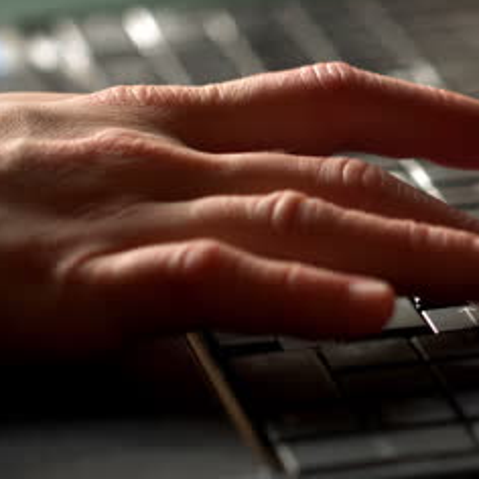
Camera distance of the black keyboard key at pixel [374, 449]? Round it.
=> Roughly 35 cm.
